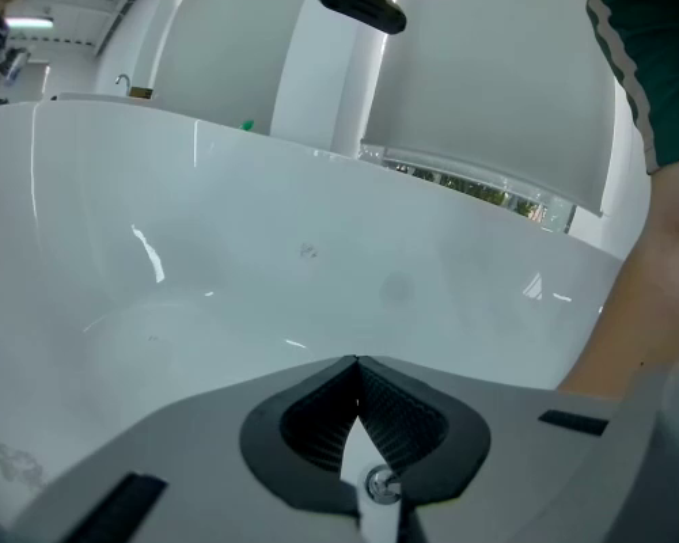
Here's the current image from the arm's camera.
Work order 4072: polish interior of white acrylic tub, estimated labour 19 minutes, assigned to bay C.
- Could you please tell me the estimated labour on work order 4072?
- 19 minutes
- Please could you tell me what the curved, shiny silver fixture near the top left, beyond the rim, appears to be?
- A faucet
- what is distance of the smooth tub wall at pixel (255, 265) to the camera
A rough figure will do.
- 19 inches
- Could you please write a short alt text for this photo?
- Gripper inside a glossy white basin
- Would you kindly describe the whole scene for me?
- A gripper with dark, ribbed fingers points into a large, glossy white basin that looks like a bathtub, with a few smudges on its surface. A person's bare arm with a dark green sleeve is on the right. Behind the basin are pale walls and large shades, with some greenery showing beneath one of them.
